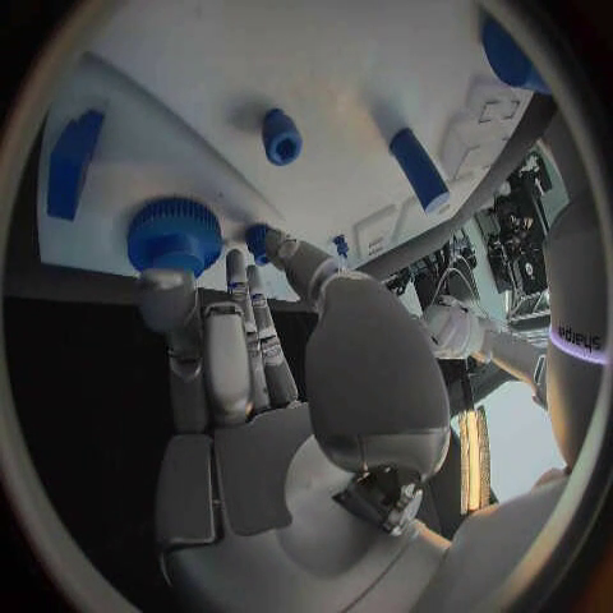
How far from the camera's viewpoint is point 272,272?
20.7cm

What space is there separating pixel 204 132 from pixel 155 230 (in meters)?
0.049

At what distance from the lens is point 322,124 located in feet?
0.201

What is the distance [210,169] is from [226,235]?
54 mm

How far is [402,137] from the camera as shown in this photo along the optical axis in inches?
2.66

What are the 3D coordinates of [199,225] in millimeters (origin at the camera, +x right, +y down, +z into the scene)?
(-56, -36, 82)

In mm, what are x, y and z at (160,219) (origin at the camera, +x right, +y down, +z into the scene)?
(-72, -35, 66)

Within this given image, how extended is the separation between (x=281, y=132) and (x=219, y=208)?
6.5 cm

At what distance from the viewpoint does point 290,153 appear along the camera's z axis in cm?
5.5

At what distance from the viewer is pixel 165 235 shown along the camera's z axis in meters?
0.072

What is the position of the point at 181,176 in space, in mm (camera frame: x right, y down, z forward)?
(-58, -50, 63)

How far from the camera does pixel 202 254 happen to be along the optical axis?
0.313 ft

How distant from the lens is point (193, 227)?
0.263ft

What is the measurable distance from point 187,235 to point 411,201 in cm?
21.7

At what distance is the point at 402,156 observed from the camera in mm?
71

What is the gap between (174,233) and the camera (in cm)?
7.4
